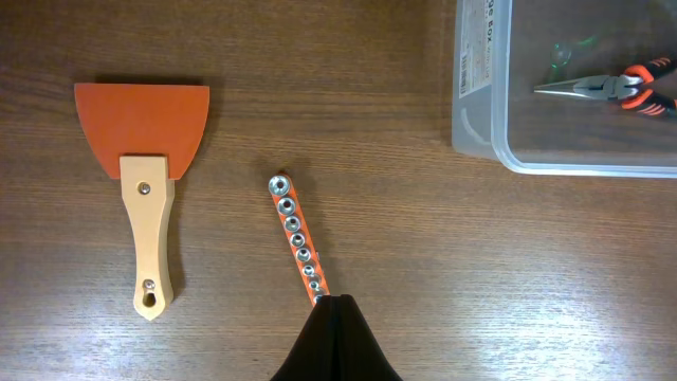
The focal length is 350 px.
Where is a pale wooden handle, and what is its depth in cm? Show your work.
Location: (146, 184)
Edges: (145, 157), (159, 314)
Apparent size = sqrt((159 - 145)**2 + (314 - 157)**2) = 158 px
Real size ~ 12.3 cm
Distance from the camera = focal length * real size / apparent size = 350 * 12.3 / 158 = 27.2 cm
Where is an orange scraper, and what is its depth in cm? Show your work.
Location: (142, 120)
Edges: (137, 310), (142, 84)
Apparent size = sqrt((142 - 137)**2 + (310 - 84)**2) = 226 px
Real size ~ 17.4 cm
Distance from the camera = focal length * real size / apparent size = 350 * 17.4 / 226 = 26.9 cm
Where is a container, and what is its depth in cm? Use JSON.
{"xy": [530, 43], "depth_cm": 27.4}
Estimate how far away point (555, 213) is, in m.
0.290
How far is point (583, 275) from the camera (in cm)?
29.7
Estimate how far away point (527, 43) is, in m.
0.274
